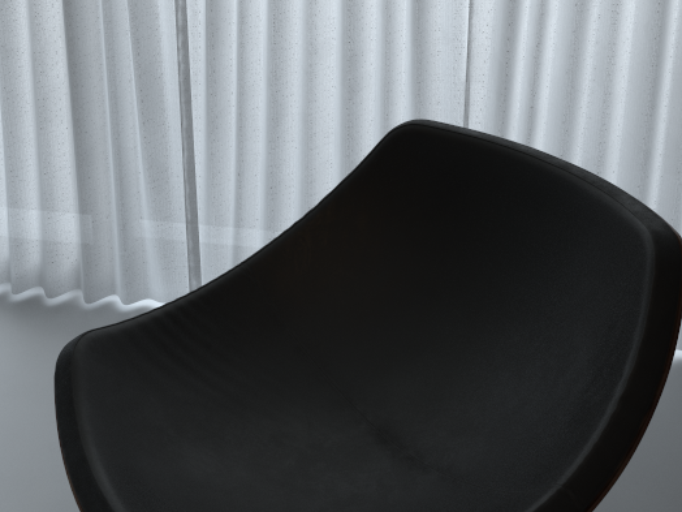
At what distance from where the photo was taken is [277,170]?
98.6 inches

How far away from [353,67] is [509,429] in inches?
37.2

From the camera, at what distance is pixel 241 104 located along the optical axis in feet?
8.04

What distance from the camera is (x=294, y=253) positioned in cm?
195

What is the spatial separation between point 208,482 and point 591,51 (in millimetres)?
1168

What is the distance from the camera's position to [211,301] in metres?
1.90

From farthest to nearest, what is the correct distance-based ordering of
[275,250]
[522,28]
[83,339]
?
[522,28], [275,250], [83,339]

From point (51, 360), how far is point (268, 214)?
0.55m

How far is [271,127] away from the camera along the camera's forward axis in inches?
96.3

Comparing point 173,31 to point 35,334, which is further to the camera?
point 35,334

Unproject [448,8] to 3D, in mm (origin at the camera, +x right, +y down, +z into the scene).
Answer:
(217, -501, 2291)

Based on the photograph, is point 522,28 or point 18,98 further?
point 18,98

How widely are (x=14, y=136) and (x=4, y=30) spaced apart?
247mm

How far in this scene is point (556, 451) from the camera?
1.55 m

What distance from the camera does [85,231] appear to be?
2653 millimetres

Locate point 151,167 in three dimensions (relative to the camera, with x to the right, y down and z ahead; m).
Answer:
(-0.41, -0.20, 2.56)

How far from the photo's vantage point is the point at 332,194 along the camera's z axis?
195 cm

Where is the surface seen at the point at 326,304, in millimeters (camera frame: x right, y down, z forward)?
(-24, 78, 1932)

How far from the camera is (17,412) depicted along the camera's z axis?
2385 mm

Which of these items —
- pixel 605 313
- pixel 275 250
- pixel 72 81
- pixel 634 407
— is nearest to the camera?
pixel 634 407

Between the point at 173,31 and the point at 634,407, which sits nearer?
the point at 634,407

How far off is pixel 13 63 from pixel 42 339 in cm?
61

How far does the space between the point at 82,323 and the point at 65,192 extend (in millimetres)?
301
